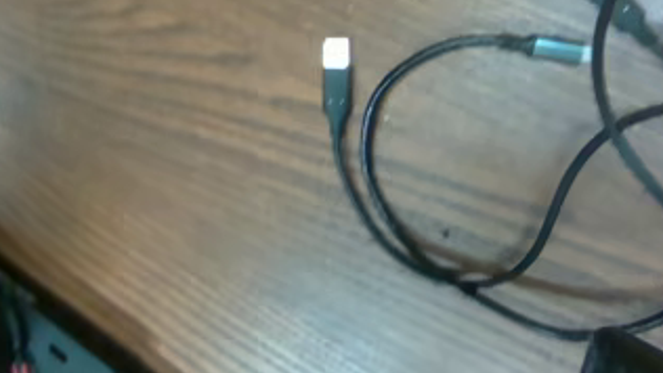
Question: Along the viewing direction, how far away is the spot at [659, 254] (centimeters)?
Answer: 31.7 cm.

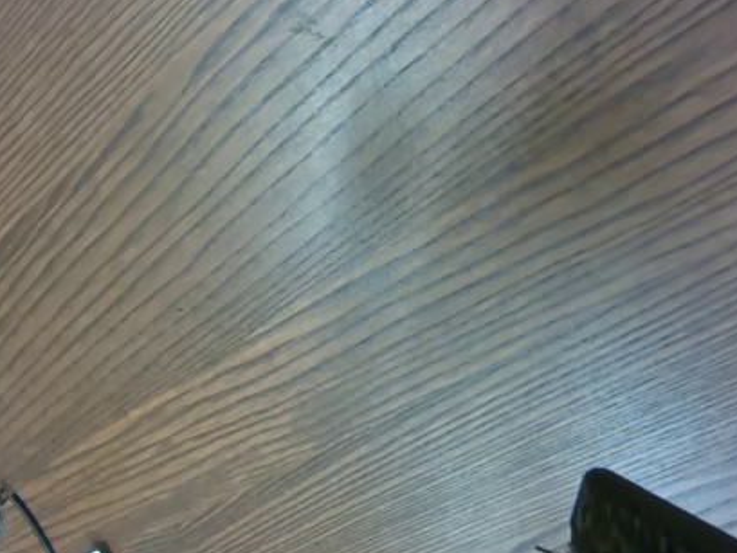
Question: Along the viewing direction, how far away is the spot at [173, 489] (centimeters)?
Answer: 33.2 cm.

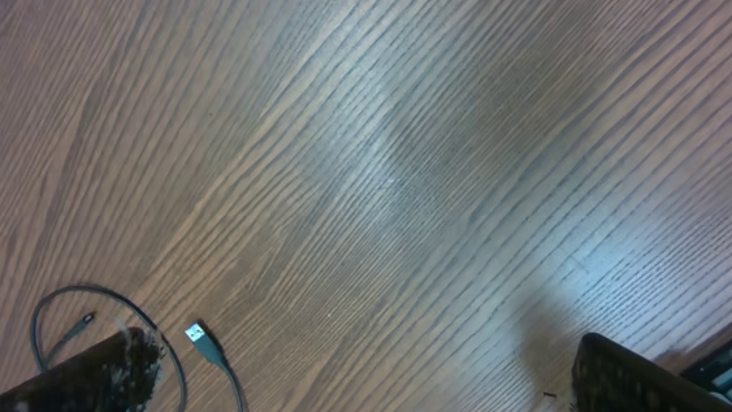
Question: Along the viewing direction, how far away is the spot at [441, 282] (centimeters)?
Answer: 33.0 cm.

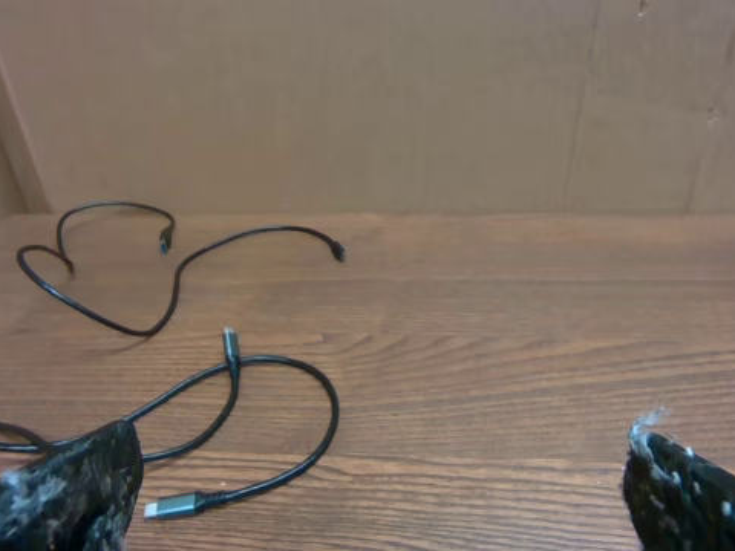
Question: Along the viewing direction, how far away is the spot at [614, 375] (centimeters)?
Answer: 34.6 cm.

